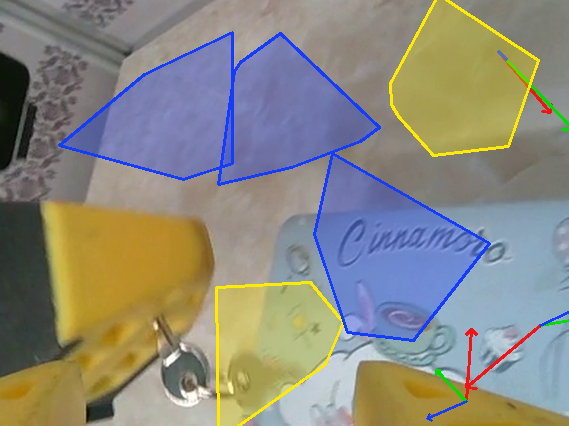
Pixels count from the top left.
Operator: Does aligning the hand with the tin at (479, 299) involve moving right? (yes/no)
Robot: Yes
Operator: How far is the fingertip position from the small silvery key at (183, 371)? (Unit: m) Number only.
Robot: 0.051
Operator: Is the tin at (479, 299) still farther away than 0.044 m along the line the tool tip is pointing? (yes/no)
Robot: Yes
